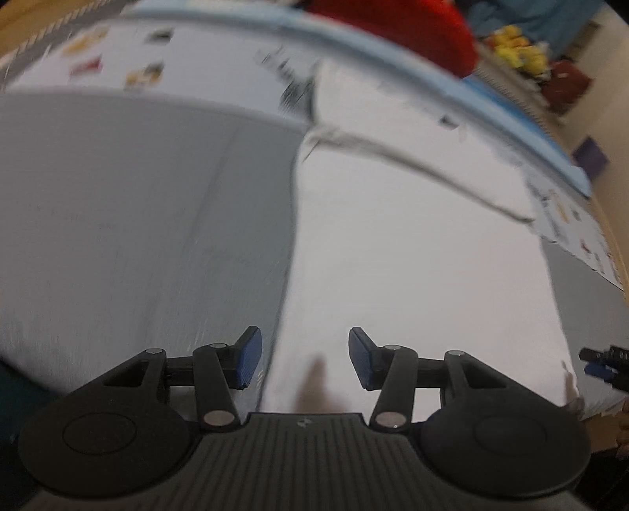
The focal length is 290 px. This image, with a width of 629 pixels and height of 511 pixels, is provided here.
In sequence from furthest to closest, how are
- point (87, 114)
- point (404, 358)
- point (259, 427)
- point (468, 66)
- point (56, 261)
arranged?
point (468, 66) → point (87, 114) → point (56, 261) → point (404, 358) → point (259, 427)

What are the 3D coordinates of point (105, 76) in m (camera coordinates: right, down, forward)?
(-0.307, -0.284, 0.297)

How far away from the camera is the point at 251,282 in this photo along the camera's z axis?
23.1 cm

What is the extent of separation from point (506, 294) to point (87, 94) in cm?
63.9

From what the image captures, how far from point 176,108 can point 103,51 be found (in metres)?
0.288

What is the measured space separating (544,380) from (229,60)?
682 millimetres

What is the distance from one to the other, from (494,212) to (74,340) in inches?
22.06

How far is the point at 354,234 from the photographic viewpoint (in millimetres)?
286

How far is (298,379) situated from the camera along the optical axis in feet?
0.671

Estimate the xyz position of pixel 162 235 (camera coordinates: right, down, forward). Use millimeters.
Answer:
(-121, -24, 225)

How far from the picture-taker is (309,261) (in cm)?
25.7

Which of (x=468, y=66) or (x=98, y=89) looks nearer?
(x=98, y=89)

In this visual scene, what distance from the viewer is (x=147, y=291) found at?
0.655 feet

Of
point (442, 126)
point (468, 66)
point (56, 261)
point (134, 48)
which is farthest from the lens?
point (468, 66)

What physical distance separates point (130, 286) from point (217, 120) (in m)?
0.223

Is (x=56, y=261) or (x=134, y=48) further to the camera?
(x=134, y=48)

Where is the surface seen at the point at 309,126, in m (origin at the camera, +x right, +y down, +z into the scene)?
(0.003, -0.179, 0.355)

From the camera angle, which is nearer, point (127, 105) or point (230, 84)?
point (127, 105)

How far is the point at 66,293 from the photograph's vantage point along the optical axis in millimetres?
173

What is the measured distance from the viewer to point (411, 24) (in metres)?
0.606

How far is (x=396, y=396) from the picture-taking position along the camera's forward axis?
7.0 cm

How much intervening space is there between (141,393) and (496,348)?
34.1cm

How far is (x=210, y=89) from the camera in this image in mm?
338
